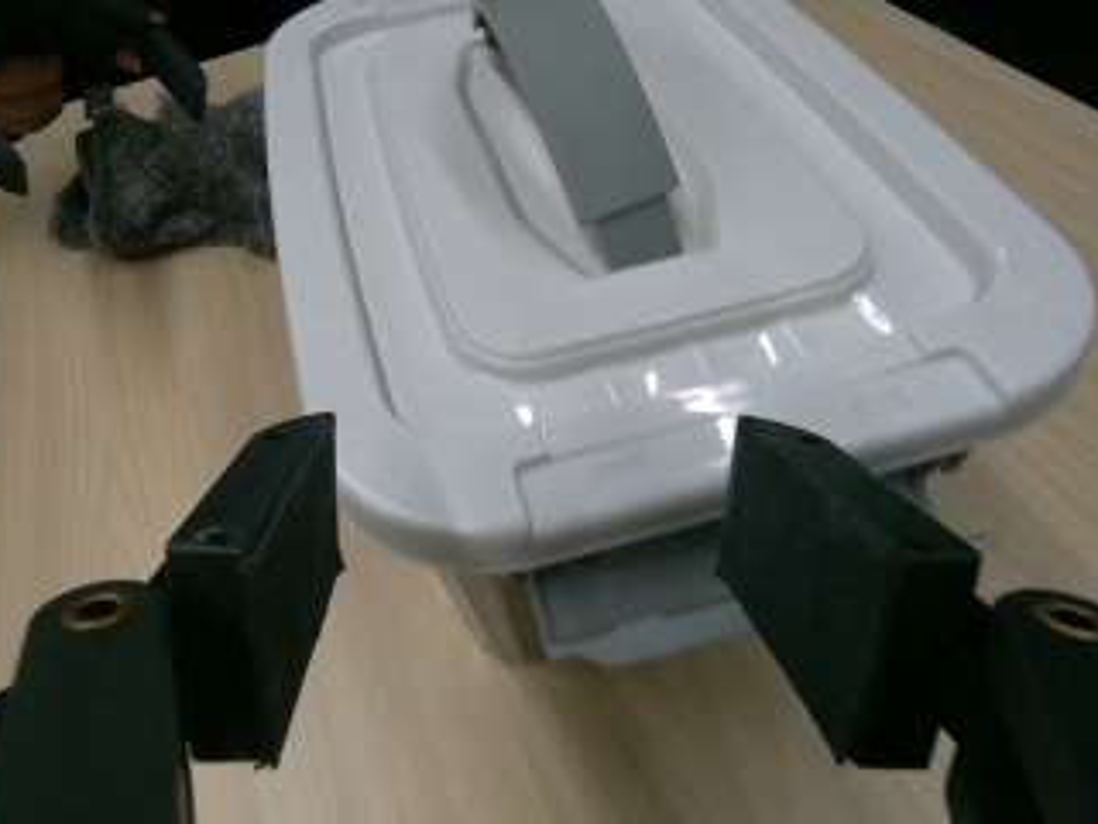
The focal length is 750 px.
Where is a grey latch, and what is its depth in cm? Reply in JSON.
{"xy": [626, 602], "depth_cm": 15.2}
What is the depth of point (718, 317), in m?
0.164
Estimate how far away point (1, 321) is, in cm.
40.1
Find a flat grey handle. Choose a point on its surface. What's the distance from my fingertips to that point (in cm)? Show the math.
Where the fingertips would meet: pixel (518, 455), depth ≈ 11.2 cm
Flat grey handle: pixel (591, 118), depth ≈ 17.5 cm
Ahead = object depth − fingertip depth = 17.5 − 11.2 = 6.3 cm
Right of the fingertips ≈ 2.2 cm
Down from the fingertips ≈ -7.6 cm
Total distance = √(ahead² + right² + down²) = √(6.3² + 2.2² + (-7.6)²) = 10.1 cm
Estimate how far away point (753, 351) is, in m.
0.162
